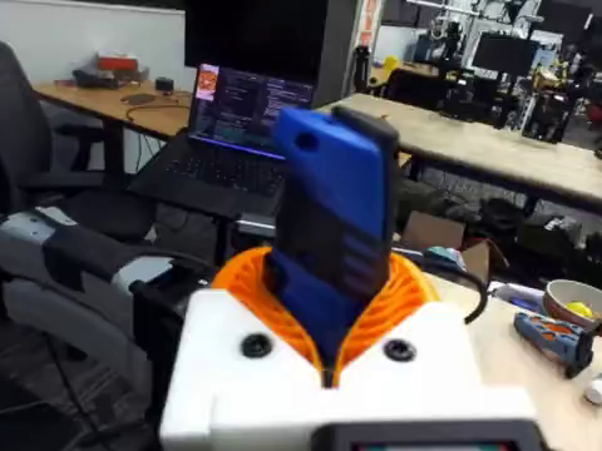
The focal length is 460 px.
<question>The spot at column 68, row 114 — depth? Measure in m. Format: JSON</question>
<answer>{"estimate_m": 1.99}</answer>
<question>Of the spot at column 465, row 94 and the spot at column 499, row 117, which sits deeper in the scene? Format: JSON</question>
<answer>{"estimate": "spot at column 499, row 117"}</answer>
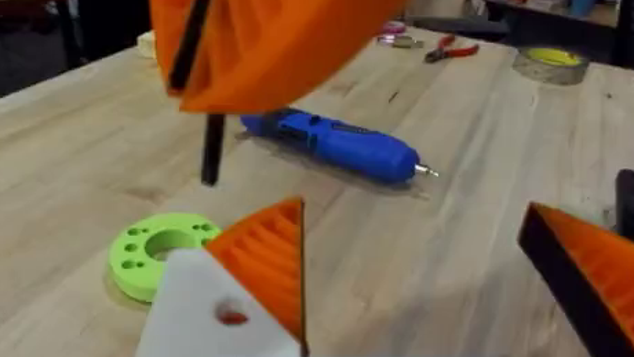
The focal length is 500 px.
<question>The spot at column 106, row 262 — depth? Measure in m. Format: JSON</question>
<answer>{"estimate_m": 0.39}</answer>
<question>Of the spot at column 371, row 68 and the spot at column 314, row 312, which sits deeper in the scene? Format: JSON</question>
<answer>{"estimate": "spot at column 371, row 68"}</answer>
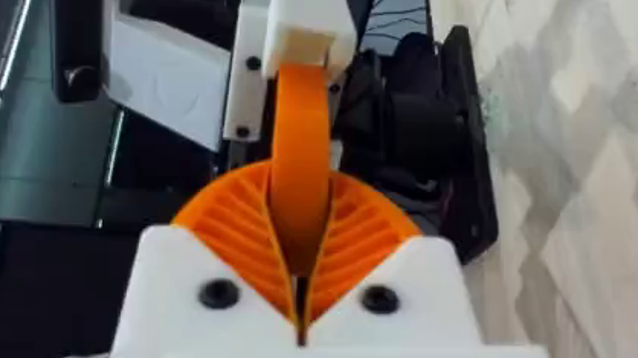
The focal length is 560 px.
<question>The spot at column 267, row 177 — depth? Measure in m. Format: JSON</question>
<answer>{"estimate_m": 0.18}</answer>
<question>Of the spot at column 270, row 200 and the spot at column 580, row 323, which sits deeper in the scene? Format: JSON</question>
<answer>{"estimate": "spot at column 580, row 323"}</answer>
